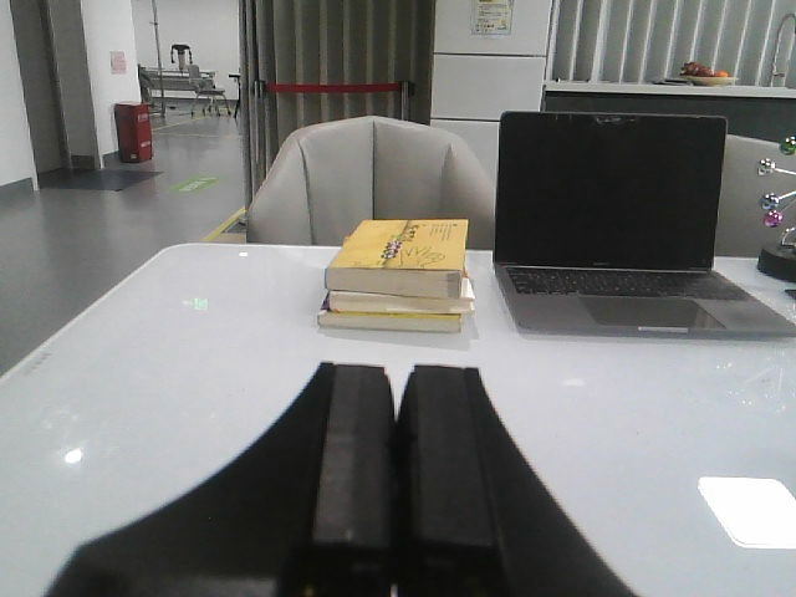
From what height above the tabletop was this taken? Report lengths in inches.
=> 10.6 inches
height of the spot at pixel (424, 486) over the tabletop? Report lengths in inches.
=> 8.5 inches
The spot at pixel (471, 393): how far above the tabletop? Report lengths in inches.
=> 8.4 inches
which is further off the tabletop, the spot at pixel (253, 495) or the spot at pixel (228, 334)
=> the spot at pixel (253, 495)
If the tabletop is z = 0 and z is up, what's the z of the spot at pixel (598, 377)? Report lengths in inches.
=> 0.0 inches
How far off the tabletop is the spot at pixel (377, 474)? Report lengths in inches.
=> 8.4 inches
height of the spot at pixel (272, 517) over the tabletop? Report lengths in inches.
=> 8.6 inches
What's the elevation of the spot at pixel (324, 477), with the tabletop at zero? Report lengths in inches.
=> 8.5 inches
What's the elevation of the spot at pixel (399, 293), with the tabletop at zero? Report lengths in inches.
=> 1.5 inches
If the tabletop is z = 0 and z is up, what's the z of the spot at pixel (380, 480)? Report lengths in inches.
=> 8.4 inches
